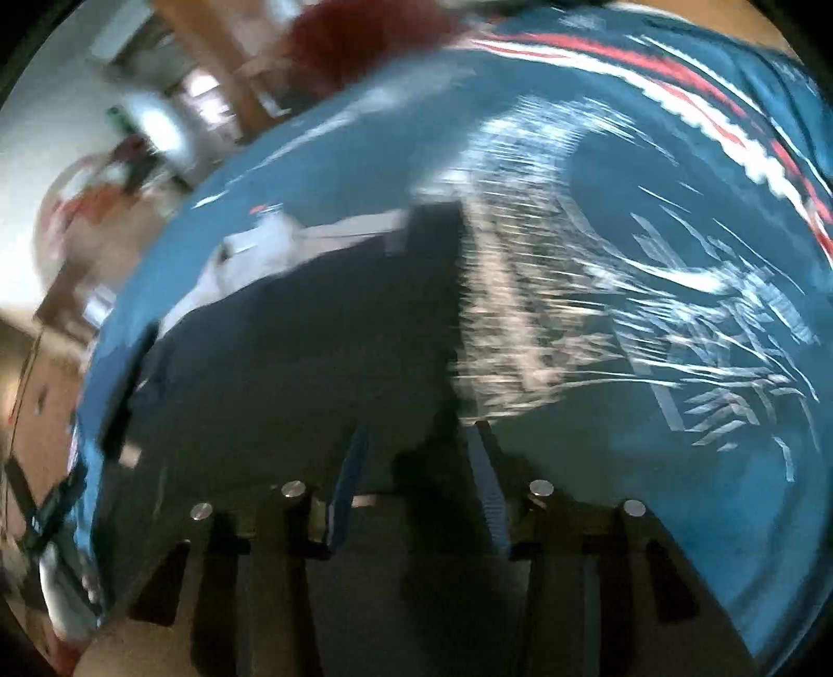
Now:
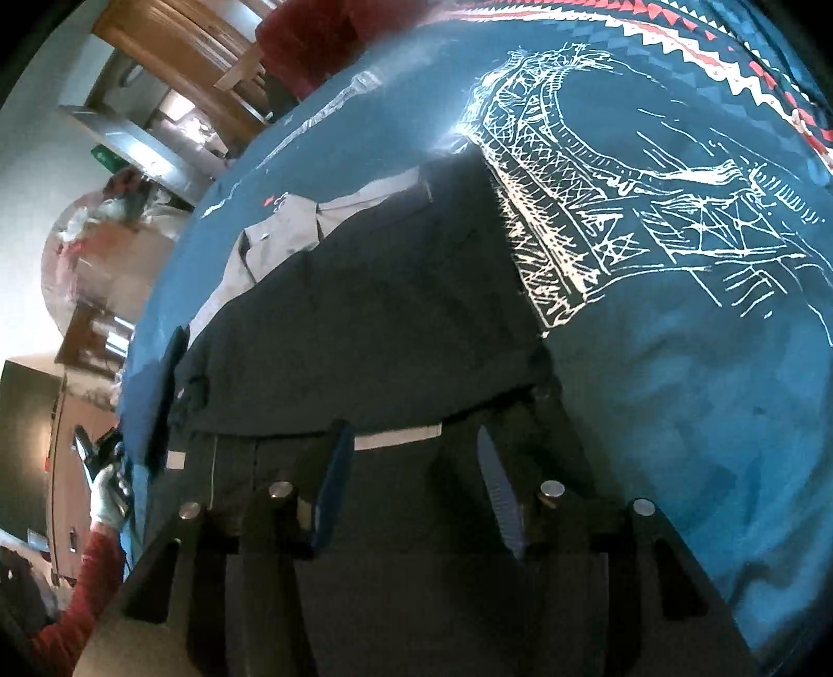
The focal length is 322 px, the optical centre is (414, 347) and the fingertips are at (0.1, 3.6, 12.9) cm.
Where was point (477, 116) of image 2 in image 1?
[468, 164]
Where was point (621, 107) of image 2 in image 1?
[622, 181]
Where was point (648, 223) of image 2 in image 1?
[621, 325]
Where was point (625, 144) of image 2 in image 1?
[616, 226]
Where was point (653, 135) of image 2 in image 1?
[648, 220]
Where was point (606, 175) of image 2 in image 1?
[587, 260]
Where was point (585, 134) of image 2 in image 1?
[576, 207]
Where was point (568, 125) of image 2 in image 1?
[559, 193]
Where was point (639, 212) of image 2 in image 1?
[613, 311]
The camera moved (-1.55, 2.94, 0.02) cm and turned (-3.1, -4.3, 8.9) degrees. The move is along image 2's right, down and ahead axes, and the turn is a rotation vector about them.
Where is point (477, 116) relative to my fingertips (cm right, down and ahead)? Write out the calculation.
Match in image 1: (468, 164)
Lens distortion: too large to triangulate
Depth by eye ~ 22.7 cm
Right of the camera ~ 5.5 cm
Down from the camera ~ -20.4 cm
Offset = (right, down, depth) - fingertips = (5.5, -20.4, 22.7) - (0.1, 3.6, 12.9) = (5.4, -24.0, 9.8) cm
Would the fingertips close on that exact spot? no
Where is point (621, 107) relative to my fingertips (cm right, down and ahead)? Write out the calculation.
Match in image 1: (622, 181)
Lens distortion: too large to triangulate
Depth by eye ~ 13.7 cm
Right of the camera ~ 14.0 cm
Down from the camera ~ -16.3 cm
Offset = (right, down, depth) - fingertips = (14.0, -16.3, 13.7) - (0.1, 3.6, 12.9) = (13.9, -19.9, 0.8) cm
Would the fingertips close on that exact spot? no
